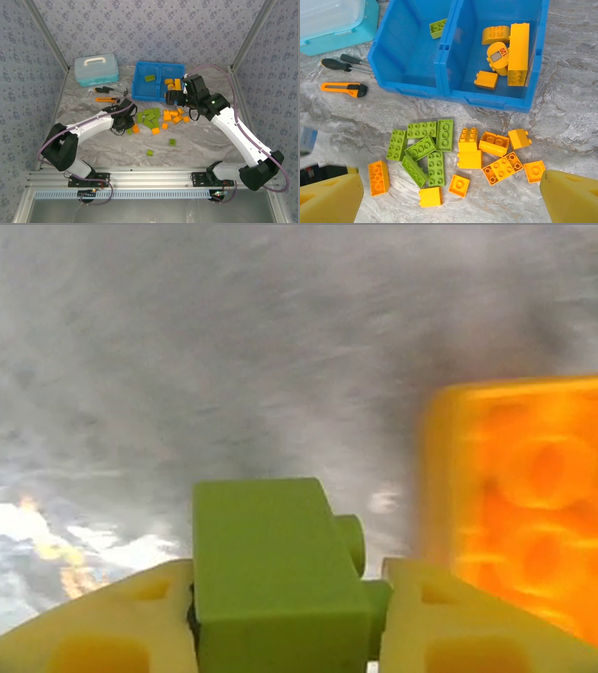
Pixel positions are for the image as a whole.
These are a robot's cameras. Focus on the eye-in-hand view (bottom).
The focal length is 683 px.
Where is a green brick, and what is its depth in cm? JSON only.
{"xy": [266, 564], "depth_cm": 7.9}
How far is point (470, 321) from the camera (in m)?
0.125
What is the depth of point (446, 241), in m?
0.121
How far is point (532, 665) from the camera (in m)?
0.063
